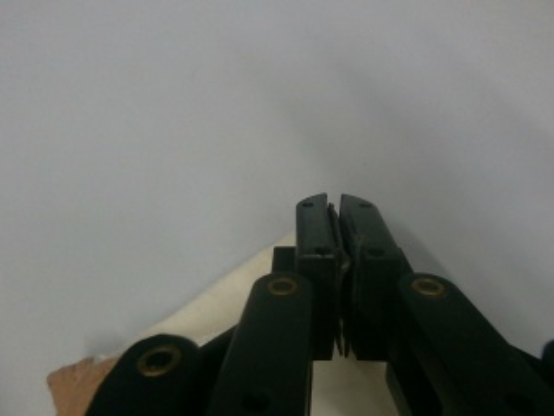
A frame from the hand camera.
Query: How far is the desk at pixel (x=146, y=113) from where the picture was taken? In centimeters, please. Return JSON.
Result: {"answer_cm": 15.0}
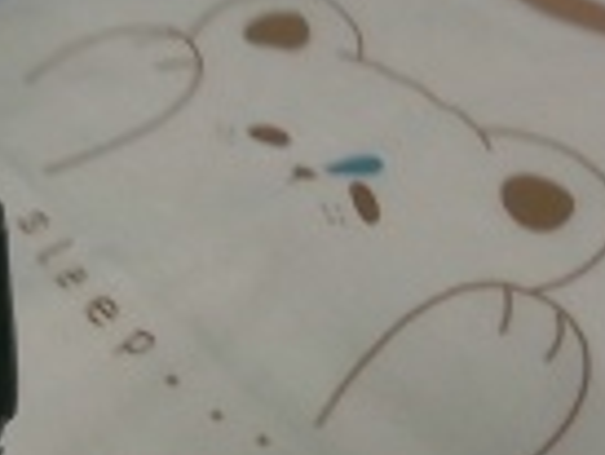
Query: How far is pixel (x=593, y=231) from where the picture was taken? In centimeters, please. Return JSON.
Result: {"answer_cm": 26.6}
